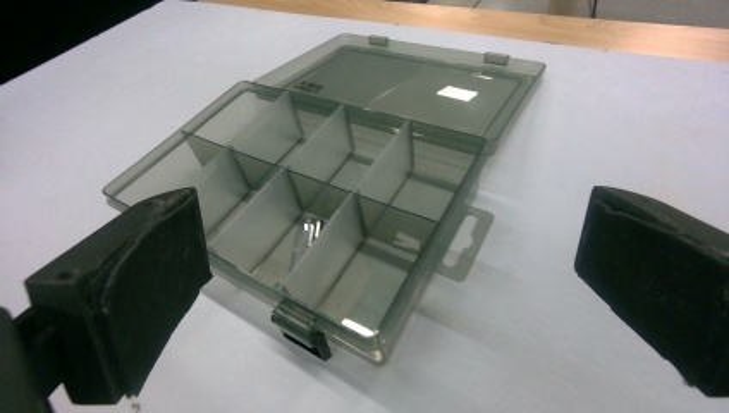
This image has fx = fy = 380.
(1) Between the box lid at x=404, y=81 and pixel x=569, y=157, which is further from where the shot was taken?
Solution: the box lid at x=404, y=81
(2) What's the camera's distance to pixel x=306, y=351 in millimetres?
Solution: 188 mm
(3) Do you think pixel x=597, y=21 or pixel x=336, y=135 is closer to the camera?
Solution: pixel x=336, y=135
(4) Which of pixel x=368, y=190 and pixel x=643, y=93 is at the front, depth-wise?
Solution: pixel x=368, y=190
